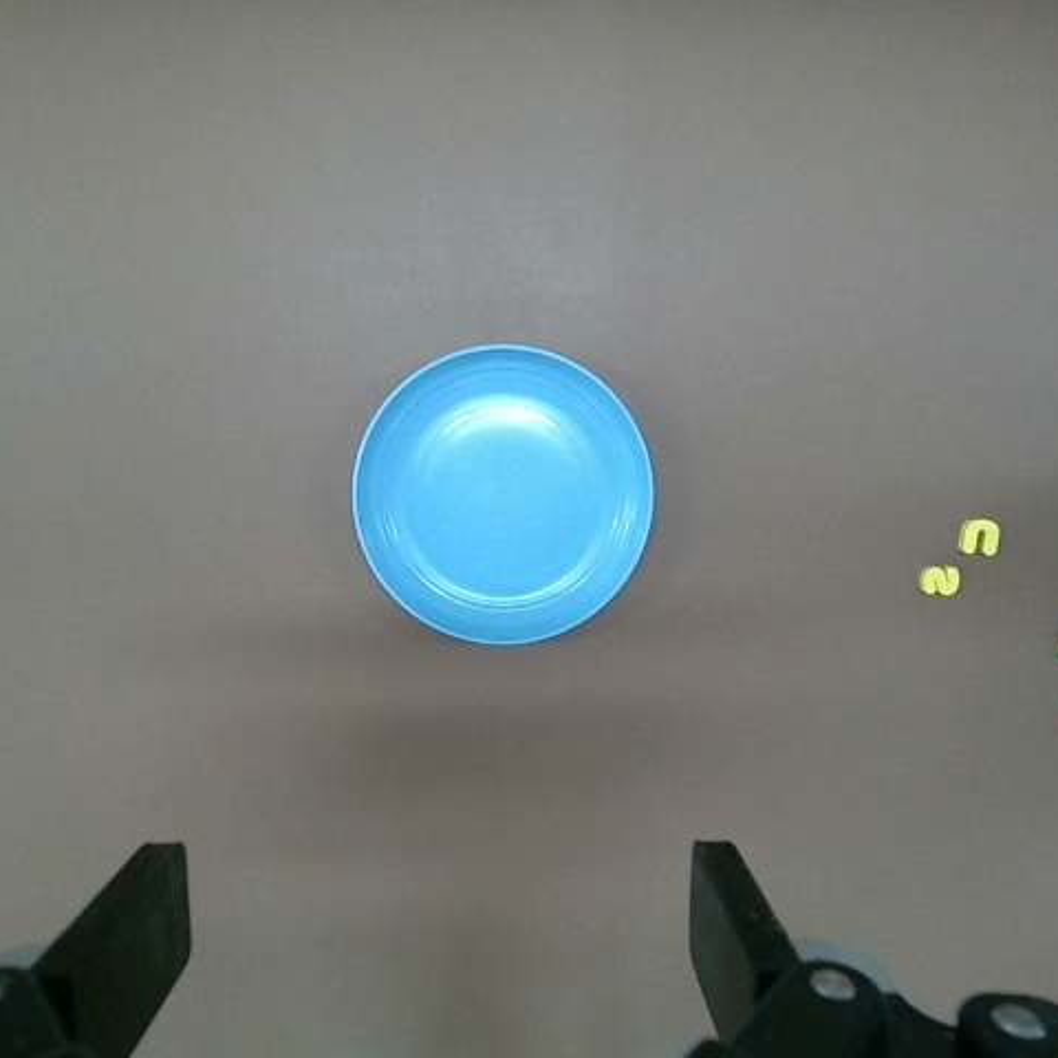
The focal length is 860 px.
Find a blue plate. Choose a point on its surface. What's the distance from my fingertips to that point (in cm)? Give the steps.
Where the fingertips would meet: at (442, 861), depth ≈ 16.4 cm
Blue plate: at (501, 479), depth ≈ 57.8 cm
Ahead = object depth − fingertip depth = 57.8 − 16.4 = 41.4 cm
Right of the fingertips ≈ 1.4 cm
Down from the fingertips ≈ -10.2 cm
Distance = √(ahead² + right² + down²) = √(41.4² + 1.4² + (-10.2)²) = 42.7 cm
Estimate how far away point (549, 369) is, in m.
0.56
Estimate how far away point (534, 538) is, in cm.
58.2
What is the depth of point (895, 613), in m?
0.59
